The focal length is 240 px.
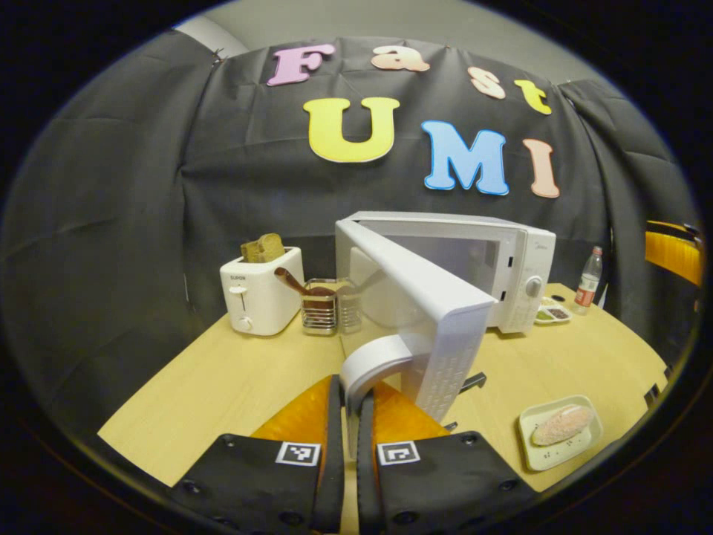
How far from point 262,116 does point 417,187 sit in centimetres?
67.1

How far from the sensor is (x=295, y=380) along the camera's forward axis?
358mm

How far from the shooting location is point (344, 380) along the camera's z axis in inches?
4.50

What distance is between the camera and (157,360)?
0.56 metres

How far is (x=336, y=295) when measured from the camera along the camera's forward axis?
1.635 feet

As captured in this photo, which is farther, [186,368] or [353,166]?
[353,166]

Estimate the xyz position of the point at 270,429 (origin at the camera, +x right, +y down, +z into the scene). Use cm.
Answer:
(-3.6, 7.7, 7.3)

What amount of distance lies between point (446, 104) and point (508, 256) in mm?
767

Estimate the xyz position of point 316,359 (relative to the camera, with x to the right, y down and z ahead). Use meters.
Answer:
(-0.078, 0.202, 0.425)

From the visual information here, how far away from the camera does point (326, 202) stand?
31.79 inches

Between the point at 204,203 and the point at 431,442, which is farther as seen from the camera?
the point at 204,203

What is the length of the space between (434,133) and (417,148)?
110 millimetres

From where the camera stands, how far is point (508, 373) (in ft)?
1.10

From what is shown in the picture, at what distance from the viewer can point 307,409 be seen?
0.09 metres

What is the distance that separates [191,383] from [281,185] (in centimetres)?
73.6

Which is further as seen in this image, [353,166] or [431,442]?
[353,166]

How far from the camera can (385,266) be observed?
14.5 centimetres

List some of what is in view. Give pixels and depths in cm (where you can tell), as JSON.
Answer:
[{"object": "pale rectangular tray", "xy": [542, 452]}, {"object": "clear plastic bottle", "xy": [588, 281]}, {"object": "wire rack", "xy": [318, 312]}, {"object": "white microwave oven", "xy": [512, 267], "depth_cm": 42.2}, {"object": "smooth light wooden table", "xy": [223, 386], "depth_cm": 31.5}, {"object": "white toaster", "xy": [261, 291], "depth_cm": 45.8}]
